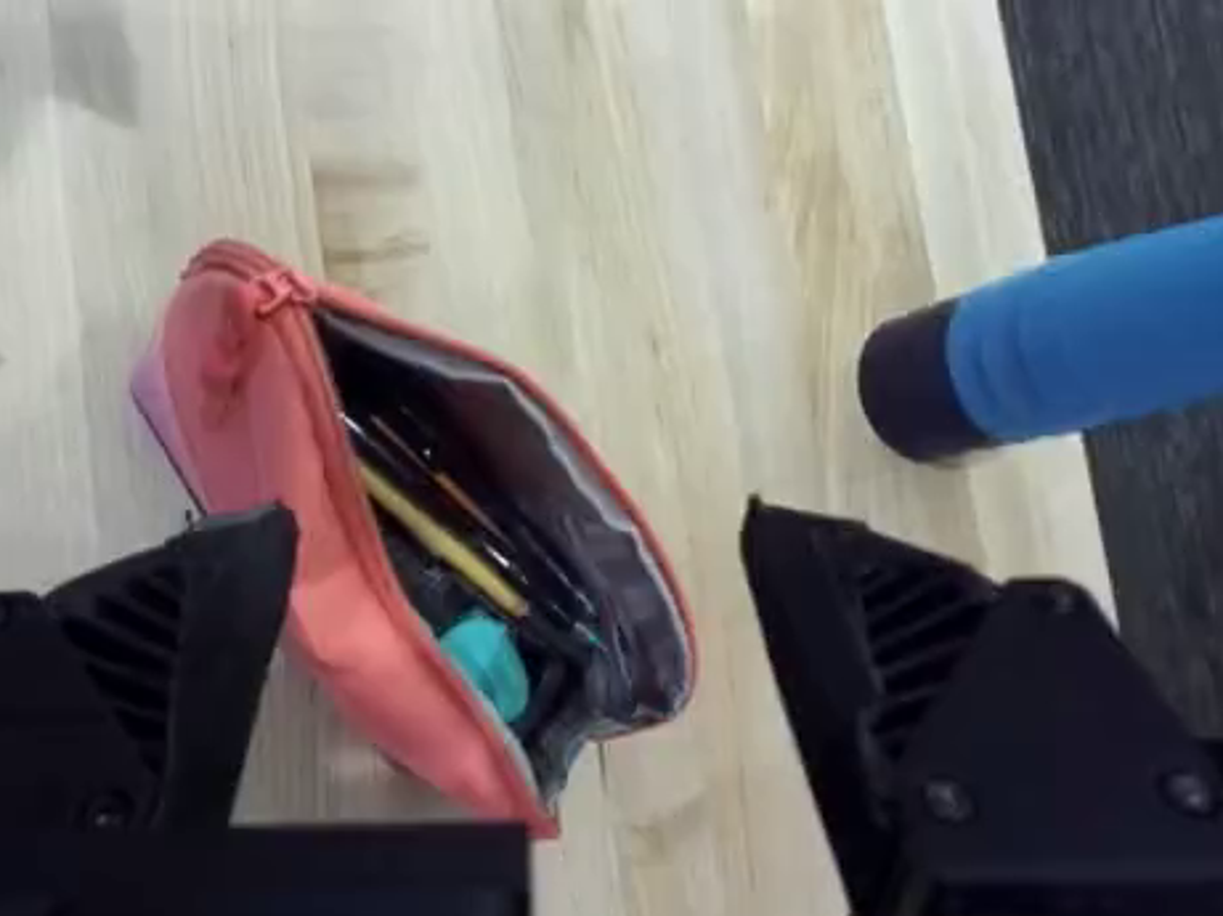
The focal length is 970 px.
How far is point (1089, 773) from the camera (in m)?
0.13
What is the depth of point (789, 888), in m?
0.42
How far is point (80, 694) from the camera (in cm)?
15.4
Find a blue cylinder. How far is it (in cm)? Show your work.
Location: (1142, 330)
Edge pixels: (1093, 247), (1138, 417)
Size in the image = sqrt((1138 - 1093)**2 + (417 - 247)**2) = 176 px
Actual size ~ 6.9 cm
Depth = focal length * actual size / size in the image = 970 * 6.9 / 176 = 38.0 cm
